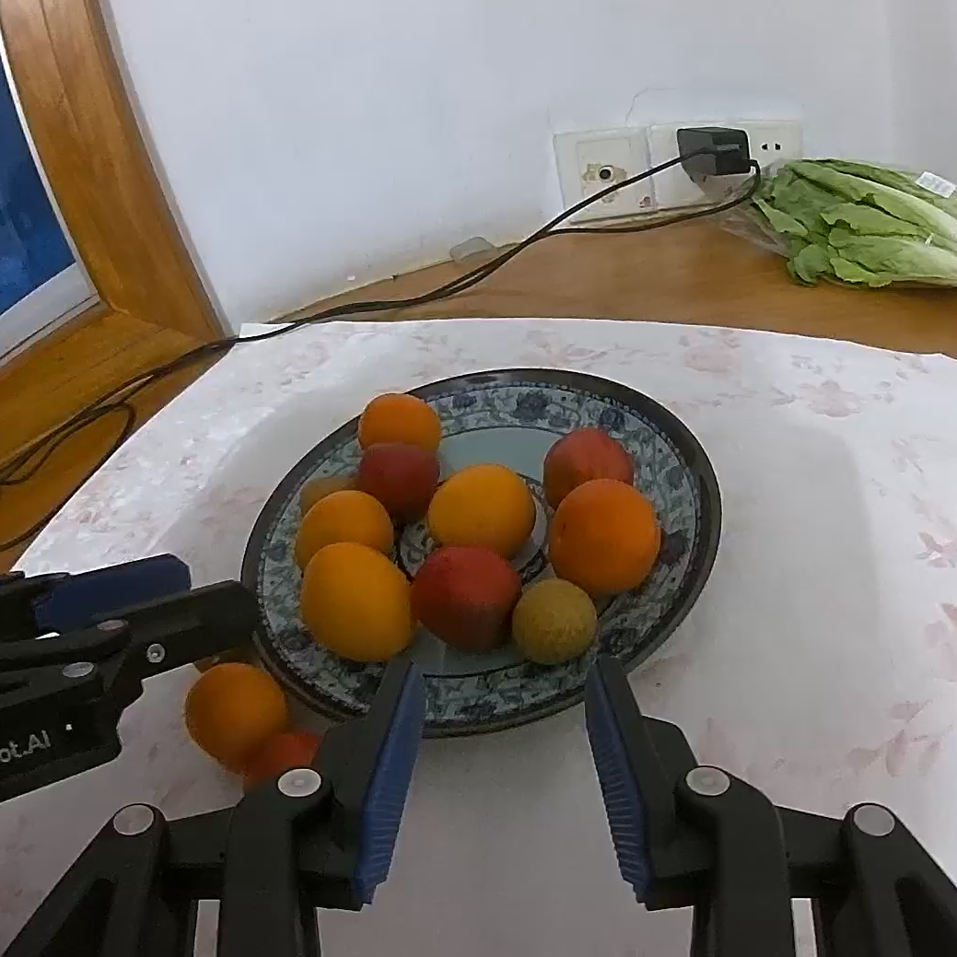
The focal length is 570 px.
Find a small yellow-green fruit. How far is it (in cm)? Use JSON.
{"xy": [554, 624], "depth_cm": 15.3}
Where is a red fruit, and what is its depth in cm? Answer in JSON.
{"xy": [462, 594], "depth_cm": 15.7}
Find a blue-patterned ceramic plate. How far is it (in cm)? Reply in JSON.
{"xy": [508, 415], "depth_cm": 25.4}
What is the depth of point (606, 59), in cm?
36.8
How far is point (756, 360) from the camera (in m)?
0.270
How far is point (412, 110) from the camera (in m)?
0.375
